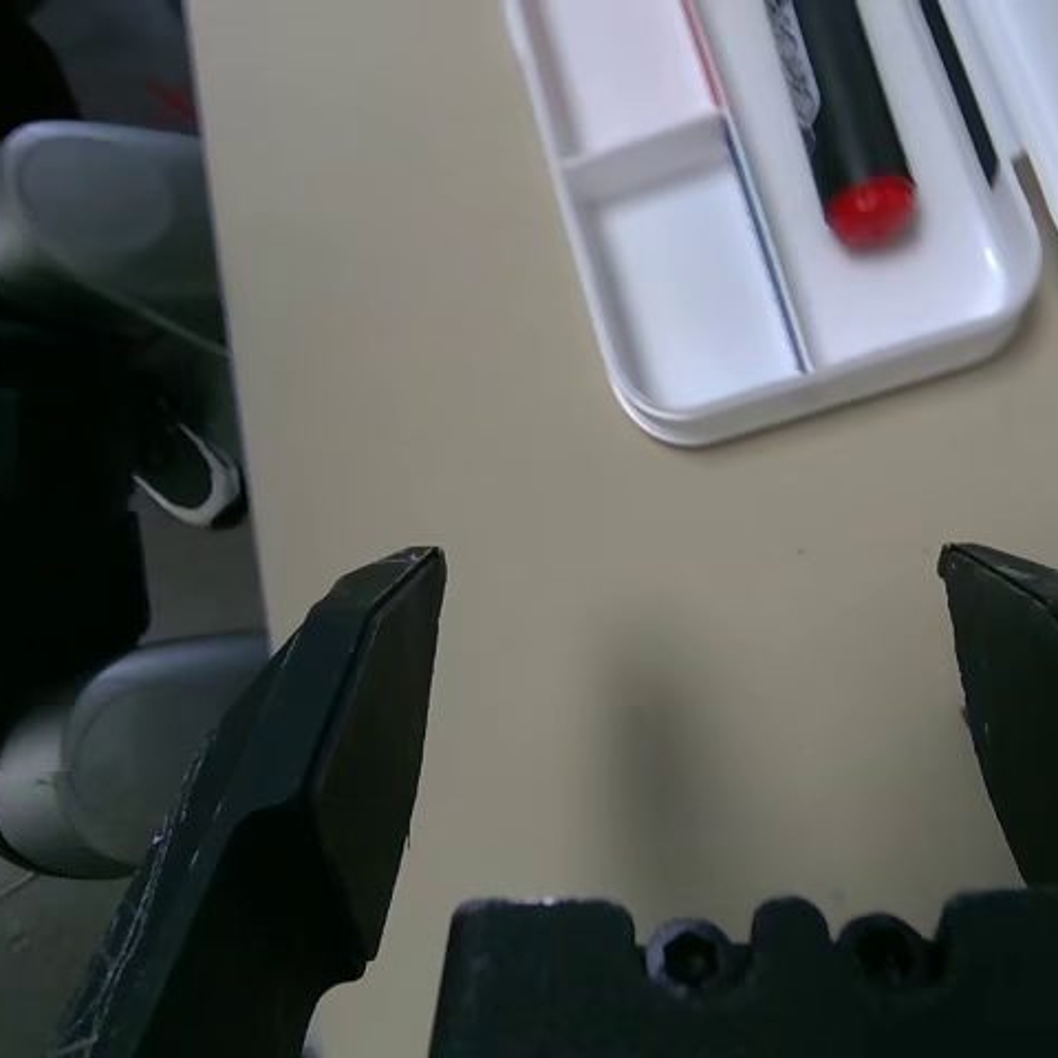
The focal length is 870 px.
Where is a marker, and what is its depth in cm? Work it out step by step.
Location: (862, 175)
Edges: (800, 129), (887, 103)
Span in the image = √((887 − 800)² + (129 − 103)²) = 91 px
Physical span ≈ 1.8 cm
Distance = focal length × physical span ÷ span in the image = 870 × 1.8 ÷ 91 = 17.2 cm
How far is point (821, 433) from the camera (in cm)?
17.9
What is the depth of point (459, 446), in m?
0.191
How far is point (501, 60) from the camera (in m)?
0.207
